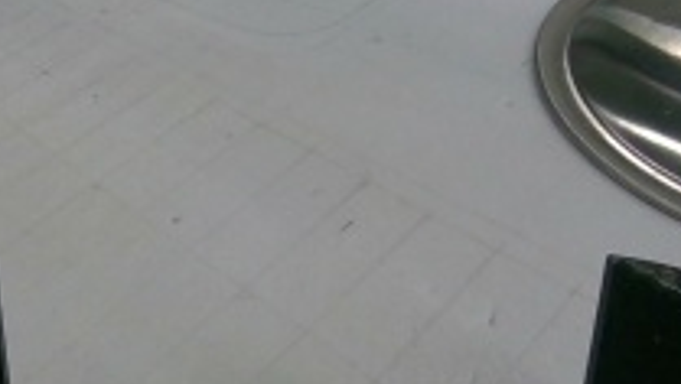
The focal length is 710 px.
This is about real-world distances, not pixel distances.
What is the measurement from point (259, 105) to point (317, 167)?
0.034 m

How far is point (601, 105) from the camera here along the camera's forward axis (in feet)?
0.702

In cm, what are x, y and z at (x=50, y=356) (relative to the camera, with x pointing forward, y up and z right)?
(15.5, -3.8, -6.8)

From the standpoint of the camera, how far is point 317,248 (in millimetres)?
180

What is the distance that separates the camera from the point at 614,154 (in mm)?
202

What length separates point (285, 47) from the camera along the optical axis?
245mm

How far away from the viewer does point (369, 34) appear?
0.817 feet

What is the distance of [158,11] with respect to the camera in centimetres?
26.2

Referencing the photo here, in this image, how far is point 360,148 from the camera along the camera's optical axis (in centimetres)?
20.8

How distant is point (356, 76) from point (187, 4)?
3.05 inches

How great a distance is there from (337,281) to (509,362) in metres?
0.043

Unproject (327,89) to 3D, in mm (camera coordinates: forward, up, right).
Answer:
(228, 32, -5)

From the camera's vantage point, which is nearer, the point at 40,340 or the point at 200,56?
the point at 40,340

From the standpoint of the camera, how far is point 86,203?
191 mm

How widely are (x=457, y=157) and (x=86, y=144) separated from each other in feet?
0.356

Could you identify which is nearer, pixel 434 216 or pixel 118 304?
pixel 118 304

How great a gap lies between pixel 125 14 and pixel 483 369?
0.185 m

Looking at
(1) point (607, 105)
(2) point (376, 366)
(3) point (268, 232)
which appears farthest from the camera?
(1) point (607, 105)

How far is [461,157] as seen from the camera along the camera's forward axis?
20.5 cm

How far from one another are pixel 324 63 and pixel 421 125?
1.69 inches

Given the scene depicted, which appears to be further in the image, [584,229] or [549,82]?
[549,82]

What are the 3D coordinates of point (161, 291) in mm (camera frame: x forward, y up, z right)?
(169, -24, -44)

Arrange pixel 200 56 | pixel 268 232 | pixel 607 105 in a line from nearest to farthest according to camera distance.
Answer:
1. pixel 268 232
2. pixel 607 105
3. pixel 200 56
